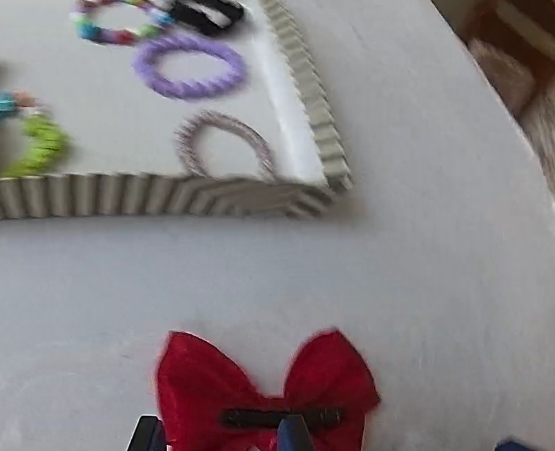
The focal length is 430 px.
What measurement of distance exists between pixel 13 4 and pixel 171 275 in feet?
0.807

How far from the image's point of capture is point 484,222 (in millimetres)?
329

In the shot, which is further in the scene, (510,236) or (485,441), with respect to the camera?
(510,236)

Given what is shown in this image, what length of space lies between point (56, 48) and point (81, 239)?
0.144 m

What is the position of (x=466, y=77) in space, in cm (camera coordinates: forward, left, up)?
(46.4, -23.2, 19.0)

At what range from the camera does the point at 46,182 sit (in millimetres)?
156

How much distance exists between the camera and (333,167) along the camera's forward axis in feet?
0.747

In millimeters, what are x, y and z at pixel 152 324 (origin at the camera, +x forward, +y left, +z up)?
(176, 55, -43)

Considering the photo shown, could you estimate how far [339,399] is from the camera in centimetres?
18.1

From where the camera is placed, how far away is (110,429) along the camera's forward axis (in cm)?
14.7

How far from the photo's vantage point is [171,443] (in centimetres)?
14.5

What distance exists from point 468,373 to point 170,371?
0.191 metres

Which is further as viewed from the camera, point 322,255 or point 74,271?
point 322,255

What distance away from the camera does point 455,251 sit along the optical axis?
0.291 meters

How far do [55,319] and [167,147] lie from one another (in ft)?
0.365

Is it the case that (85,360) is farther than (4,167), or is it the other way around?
(4,167)

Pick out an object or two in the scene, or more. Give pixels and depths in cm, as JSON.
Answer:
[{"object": "tray", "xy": [153, 200], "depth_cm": 18.9}, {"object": "red bow", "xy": [264, 404], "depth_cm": 16.7}]

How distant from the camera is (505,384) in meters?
0.256
